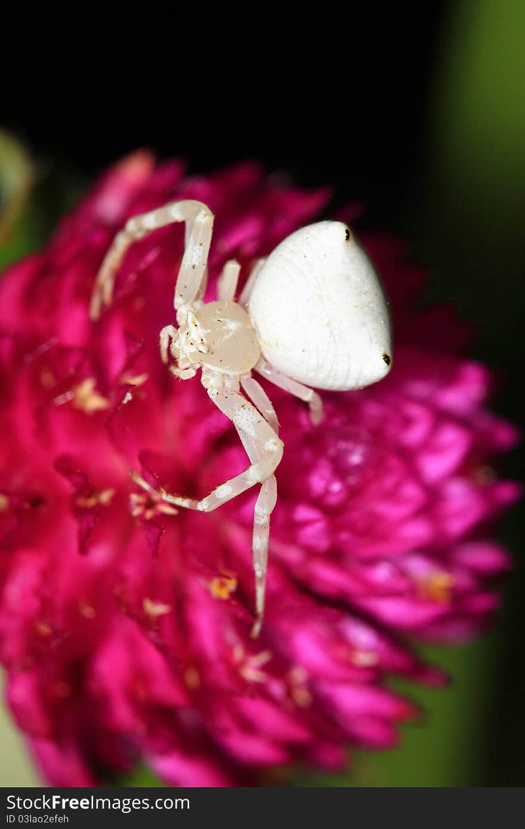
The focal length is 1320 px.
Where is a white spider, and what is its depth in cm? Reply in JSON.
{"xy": [265, 337], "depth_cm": 5.3}
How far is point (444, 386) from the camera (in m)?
0.058
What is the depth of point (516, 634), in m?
0.074
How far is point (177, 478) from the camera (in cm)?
5.3
